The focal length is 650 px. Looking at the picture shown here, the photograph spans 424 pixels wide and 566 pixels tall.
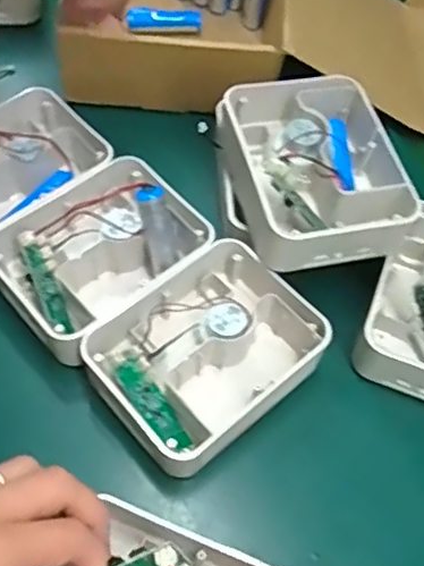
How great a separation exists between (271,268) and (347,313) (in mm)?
61

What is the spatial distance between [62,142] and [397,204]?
9.48 inches

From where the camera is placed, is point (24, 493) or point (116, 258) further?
point (116, 258)

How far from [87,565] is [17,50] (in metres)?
0.491

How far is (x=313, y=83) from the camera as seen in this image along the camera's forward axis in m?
0.447

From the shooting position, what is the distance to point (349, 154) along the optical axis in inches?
17.98

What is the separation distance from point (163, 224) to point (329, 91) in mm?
149

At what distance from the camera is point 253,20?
1.999 feet

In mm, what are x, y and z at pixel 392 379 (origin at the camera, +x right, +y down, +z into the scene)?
(114, 61, 413)

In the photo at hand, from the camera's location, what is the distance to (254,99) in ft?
1.460

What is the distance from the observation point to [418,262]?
462 mm

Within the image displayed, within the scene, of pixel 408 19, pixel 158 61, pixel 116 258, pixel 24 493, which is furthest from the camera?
pixel 408 19

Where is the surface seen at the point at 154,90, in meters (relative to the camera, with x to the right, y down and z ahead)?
(-0.046, -0.153, 0.516)

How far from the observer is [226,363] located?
1.367ft

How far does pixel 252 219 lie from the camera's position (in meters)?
0.431

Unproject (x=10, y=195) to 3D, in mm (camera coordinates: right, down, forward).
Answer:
(-148, -64, 475)

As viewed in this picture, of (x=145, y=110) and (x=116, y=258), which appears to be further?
(x=145, y=110)

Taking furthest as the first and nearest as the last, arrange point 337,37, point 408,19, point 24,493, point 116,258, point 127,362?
1. point 408,19
2. point 337,37
3. point 116,258
4. point 127,362
5. point 24,493

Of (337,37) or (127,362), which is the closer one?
(127,362)

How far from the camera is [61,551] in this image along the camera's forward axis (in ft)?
0.925

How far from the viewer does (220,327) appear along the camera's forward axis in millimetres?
396

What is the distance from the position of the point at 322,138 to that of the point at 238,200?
67 millimetres

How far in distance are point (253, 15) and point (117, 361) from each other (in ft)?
1.247
